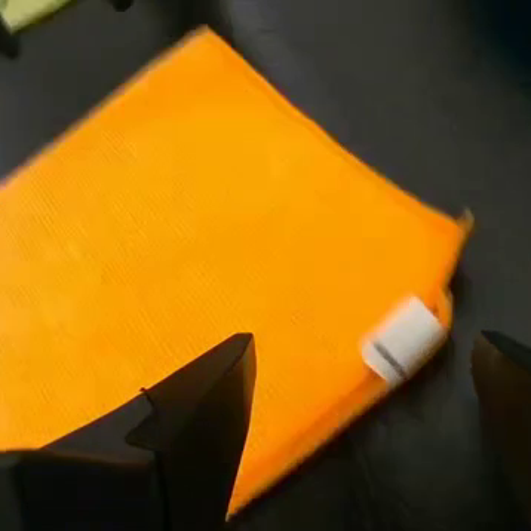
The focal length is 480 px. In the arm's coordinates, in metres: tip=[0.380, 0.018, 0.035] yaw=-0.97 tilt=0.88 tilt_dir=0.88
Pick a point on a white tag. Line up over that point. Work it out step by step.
White tag: pixel (404, 340)
Going straight down, the gripper lands at: (382, 377)
Offset right in the image ~ 0.008 m
Offset up in the image ~ 0.008 m
Image right, in the arm's axes = (cos(yaw), sin(yaw)) = (cos(-0.97), sin(-0.97)) = (0.565, -0.825)
Image up, in the arm's axes = (-sin(yaw), cos(yaw)) = (0.825, 0.565)
Move = offset right * image right + offset up * image up = 0.008 * (0.565, -0.825) + 0.008 * (0.825, 0.565) = (0.011, -0.002) m
New position = tip + move = (0.380, 0.018) + (0.011, -0.002) = (0.391, 0.016) m
Distance to move = sqrt(0.011**2 + (-0.002)**2) = 0.011 m
Already lined up (within 0.02 m)? 0.011 < 0.02, so yes
